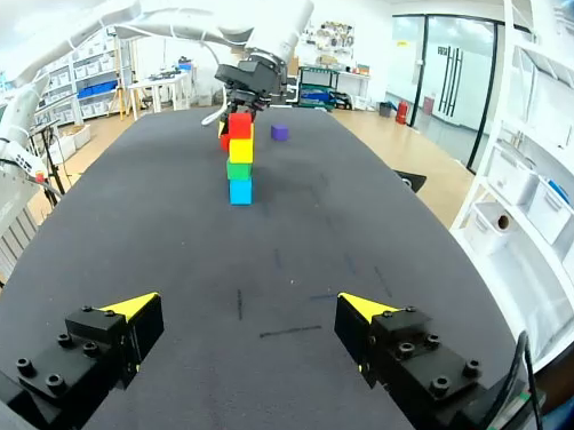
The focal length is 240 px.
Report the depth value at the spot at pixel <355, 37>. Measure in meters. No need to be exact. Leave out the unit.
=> 3.8
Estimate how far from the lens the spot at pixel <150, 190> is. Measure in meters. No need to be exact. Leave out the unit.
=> 0.4
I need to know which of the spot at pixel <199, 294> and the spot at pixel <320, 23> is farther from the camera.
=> spot at pixel <320, 23>
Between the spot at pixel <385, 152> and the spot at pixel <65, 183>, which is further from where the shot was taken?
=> spot at pixel <385, 152>
